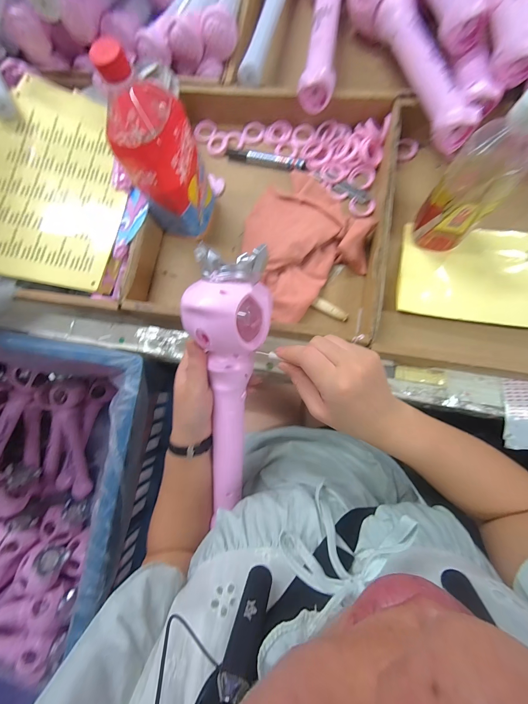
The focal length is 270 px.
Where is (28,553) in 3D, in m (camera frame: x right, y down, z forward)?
(-0.572, 0.490, 0.662)

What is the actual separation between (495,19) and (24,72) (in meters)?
0.674

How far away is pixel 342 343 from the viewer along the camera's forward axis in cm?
25.0

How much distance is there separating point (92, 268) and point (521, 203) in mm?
658

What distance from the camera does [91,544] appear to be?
37.6 centimetres

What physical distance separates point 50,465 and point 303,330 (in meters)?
0.842

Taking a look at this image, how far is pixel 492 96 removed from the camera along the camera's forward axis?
0.342 metres

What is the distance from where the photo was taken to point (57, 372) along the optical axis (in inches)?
26.62

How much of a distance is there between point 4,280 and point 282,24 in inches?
25.48

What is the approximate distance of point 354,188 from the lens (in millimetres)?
436

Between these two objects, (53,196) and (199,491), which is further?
(53,196)

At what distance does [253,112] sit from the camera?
449 millimetres

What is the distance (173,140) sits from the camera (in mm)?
302

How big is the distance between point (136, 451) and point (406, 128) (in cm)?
66.7

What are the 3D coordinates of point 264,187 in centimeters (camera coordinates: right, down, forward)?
(0.0, -26.8, 44.4)

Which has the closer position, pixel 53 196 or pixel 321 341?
pixel 321 341

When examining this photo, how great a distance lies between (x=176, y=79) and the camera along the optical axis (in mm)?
426

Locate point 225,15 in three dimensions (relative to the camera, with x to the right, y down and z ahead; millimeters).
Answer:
(-55, -489, 396)

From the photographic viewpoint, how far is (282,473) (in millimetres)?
387

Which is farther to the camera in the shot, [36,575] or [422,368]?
[36,575]

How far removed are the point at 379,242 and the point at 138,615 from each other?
44.6cm

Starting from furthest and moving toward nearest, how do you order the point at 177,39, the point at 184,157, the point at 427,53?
the point at 177,39, the point at 427,53, the point at 184,157

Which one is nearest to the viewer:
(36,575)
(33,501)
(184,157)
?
(184,157)
